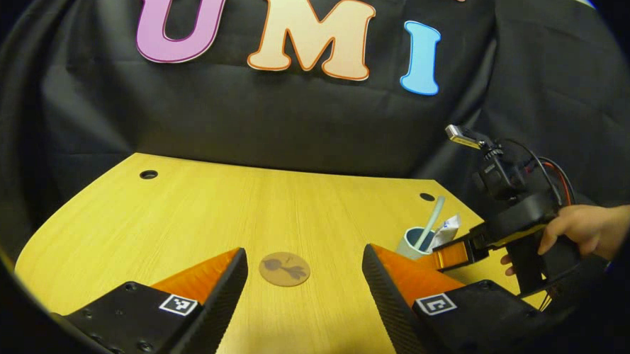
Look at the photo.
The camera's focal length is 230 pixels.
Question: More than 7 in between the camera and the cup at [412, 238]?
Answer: yes

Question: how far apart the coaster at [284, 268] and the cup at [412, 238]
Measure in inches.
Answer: 8.8 in

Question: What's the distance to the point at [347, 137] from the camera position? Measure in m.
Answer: 0.683 m

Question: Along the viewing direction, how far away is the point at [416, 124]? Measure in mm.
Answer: 703 mm

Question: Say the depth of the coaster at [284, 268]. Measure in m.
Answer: 0.336 m

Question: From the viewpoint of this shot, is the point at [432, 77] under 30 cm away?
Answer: no

